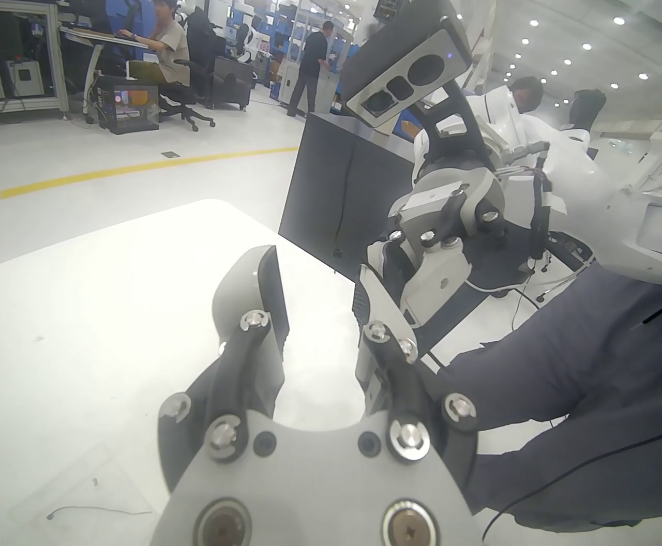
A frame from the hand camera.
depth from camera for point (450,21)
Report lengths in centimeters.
10.6 cm
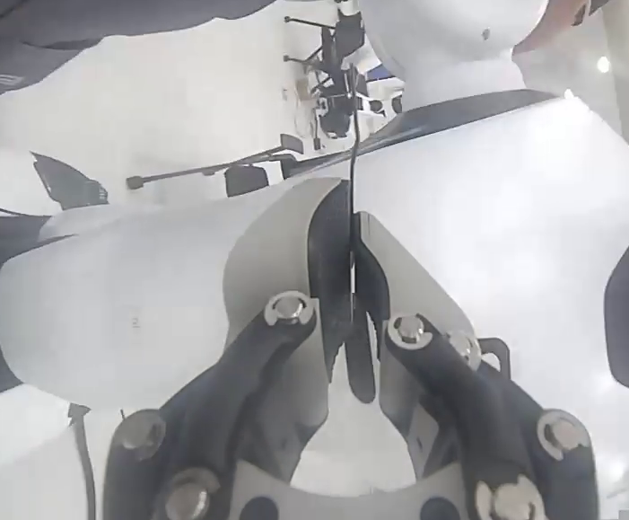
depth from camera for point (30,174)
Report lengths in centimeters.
92.3 cm
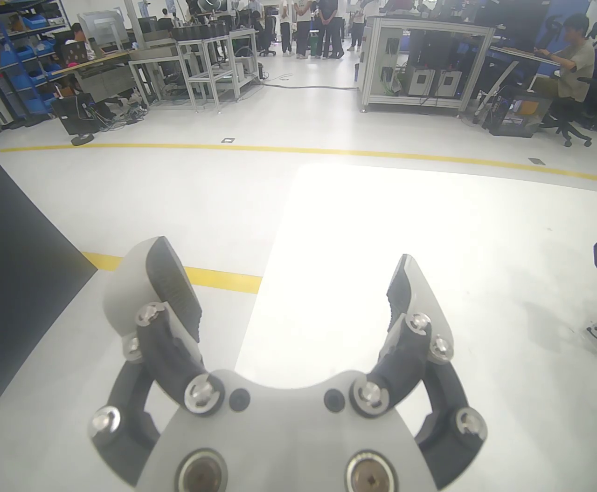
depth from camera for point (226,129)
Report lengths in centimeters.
256.7 cm
